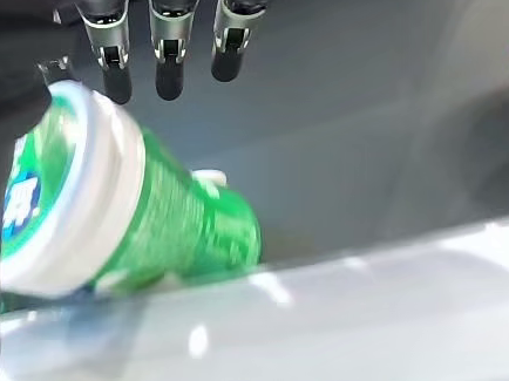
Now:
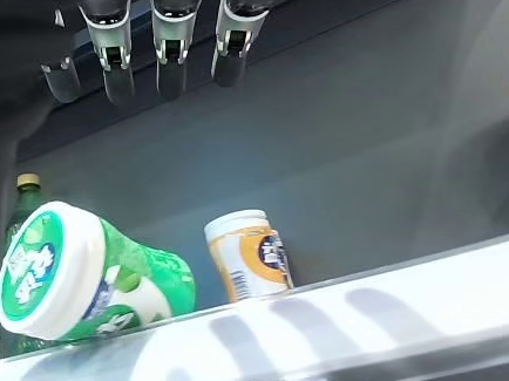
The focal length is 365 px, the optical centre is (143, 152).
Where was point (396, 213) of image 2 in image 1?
[374, 188]
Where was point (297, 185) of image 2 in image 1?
[270, 155]
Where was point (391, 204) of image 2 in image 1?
[368, 178]
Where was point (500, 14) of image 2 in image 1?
out of view
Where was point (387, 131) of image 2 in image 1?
[371, 99]
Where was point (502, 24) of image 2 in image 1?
out of view
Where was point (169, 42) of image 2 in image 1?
on the gripper
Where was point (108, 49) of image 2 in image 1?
on the gripper
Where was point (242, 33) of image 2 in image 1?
on the gripper
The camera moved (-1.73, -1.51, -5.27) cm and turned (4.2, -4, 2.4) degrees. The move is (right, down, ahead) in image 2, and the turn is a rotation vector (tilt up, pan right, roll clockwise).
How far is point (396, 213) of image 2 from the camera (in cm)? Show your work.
Same point in image 1: (374, 188)
Lens distortion: small
Corrected for the turn = (374, 188) rotated by (-4.2, 4, -2.4) degrees = (416, 207)
Parallax in x = 416 − 396 = 20 px
Pixels from centre = 416 − 143 = 273 px
Depth = (focal length × move right − pixels from centre × move ahead) / parallax = (365 × (-1.73) − 273 × (-5.27)) / 20 = (-631.45 − (-1438.71)) / 20 = 807.26 / 20 = 40.4 cm
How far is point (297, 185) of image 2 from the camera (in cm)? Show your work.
Same point in image 1: (270, 155)
Lens distortion: small
Corrected for the turn = (270, 155) rotated by (-4.2, 4, -2.4) degrees = (300, 176)
Parallax in y = 176 − 185 = -9 px, too small to triangulate
Depth by eye ≈ 46.5 cm
